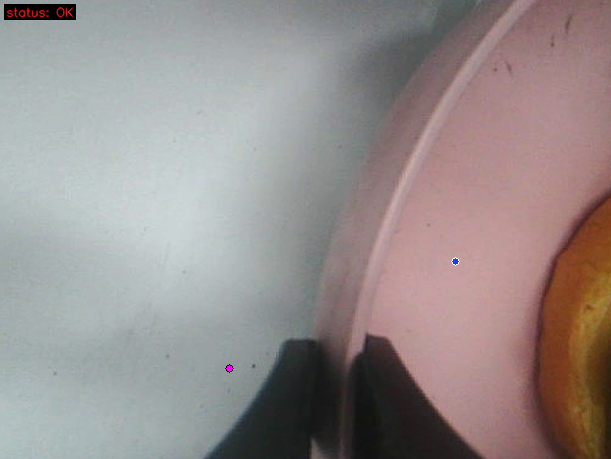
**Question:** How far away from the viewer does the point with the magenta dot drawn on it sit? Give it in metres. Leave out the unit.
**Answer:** 0.212

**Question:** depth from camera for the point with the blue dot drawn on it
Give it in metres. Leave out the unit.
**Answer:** 0.163

